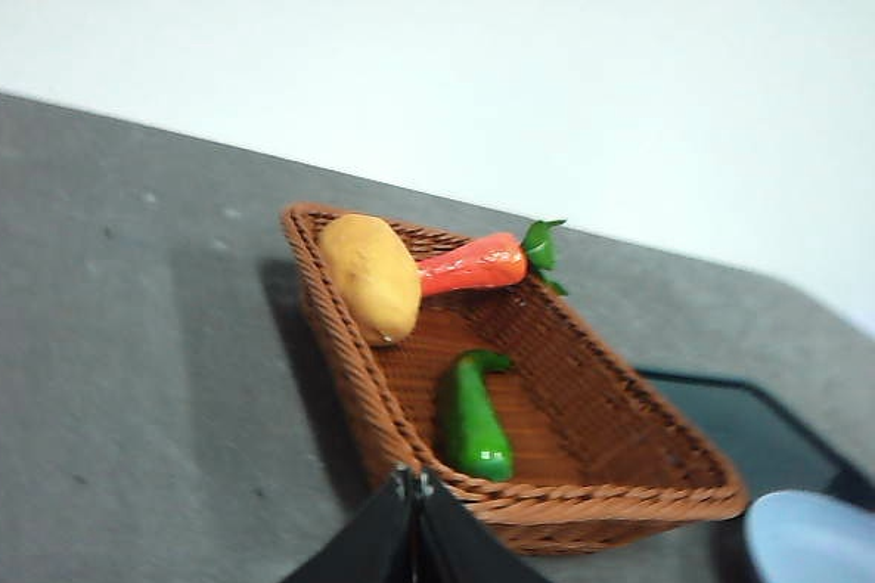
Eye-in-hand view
If you convert top-origin pixel y to y-up coordinates using y' = height - y, which has the smaller y', the tan potato or the dark-green pepper @ x=472, y=415?

the dark-green pepper

With a gradient filter shading the lower part of the frame, which of the dark-green pepper @ x=472, y=415 or the tan potato receives heavier shading?

the dark-green pepper

